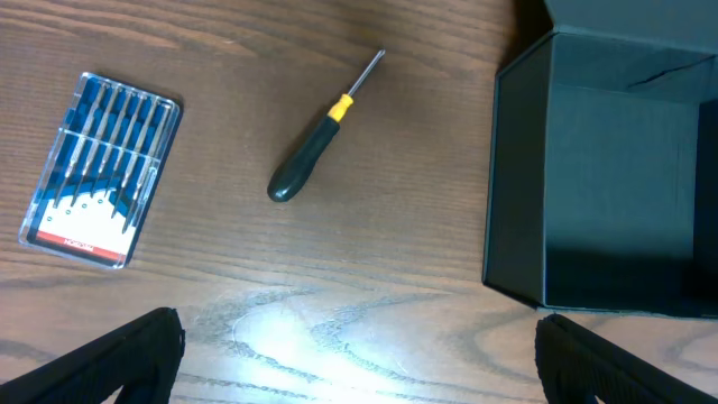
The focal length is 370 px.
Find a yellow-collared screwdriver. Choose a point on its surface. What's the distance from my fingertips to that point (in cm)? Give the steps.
Where the fingertips would meet: at (357, 331), depth ≈ 9.5 cm
Yellow-collared screwdriver: at (293, 173), depth ≈ 27.4 cm
Forward = object depth - fingertip depth = 27.4 - 9.5 = 17.9 cm
Right of the fingertips ≈ -5.0 cm
Down from the fingertips ≈ -5.6 cm
Straight-line distance = √(forward² + right² + down²) = √(17.9² + (-5.0)² + (-5.6)²) = 19.4 cm
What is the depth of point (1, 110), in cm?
26.7
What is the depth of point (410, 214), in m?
0.30
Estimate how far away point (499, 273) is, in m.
0.28
